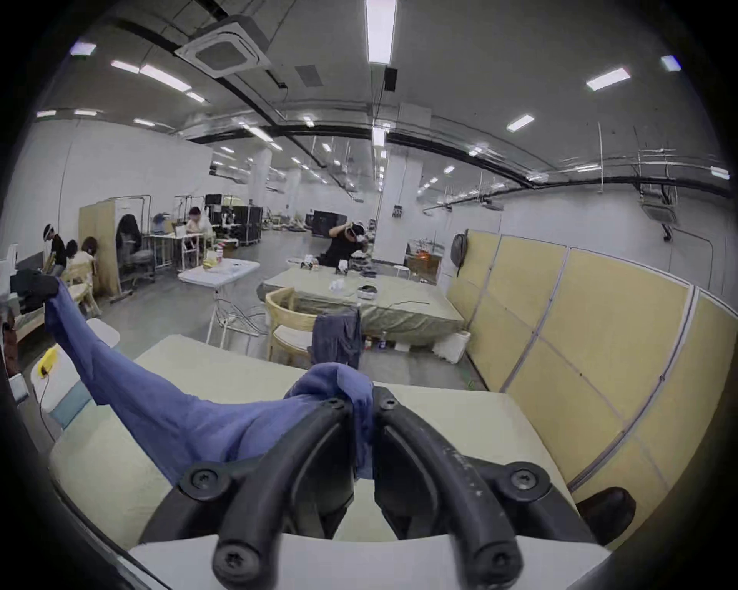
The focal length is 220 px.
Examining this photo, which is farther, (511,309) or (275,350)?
(511,309)

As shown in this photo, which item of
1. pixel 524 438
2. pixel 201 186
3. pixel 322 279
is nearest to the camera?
pixel 524 438

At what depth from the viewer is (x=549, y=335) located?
113.2cm

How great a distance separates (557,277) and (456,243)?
1.825 meters

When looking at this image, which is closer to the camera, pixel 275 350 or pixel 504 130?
pixel 275 350

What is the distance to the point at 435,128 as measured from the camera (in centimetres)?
558.3

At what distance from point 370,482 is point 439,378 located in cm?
149.4

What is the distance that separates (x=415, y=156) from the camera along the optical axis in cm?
557.6

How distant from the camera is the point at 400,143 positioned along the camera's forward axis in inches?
194.51

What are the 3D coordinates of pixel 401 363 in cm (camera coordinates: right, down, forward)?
(30.4, 64.4, 198.0)

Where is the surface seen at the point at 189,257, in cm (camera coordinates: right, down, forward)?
(-324.9, -69.2, 303.6)

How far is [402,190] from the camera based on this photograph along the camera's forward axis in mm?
5924

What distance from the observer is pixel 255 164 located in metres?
6.499

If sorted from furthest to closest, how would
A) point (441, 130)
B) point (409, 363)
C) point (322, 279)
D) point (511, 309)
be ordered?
point (441, 130) > point (322, 279) > point (409, 363) > point (511, 309)

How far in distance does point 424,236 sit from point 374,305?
6152mm

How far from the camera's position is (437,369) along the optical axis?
1.968 meters

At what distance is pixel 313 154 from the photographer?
6917mm

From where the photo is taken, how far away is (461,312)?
2600 mm

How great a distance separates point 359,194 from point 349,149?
181.6 cm

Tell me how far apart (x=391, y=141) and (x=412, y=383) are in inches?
229.73

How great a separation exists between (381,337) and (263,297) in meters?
1.249

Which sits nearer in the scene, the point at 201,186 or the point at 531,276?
the point at 531,276

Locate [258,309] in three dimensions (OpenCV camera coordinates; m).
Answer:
(-1.380, 0.171, 2.504)
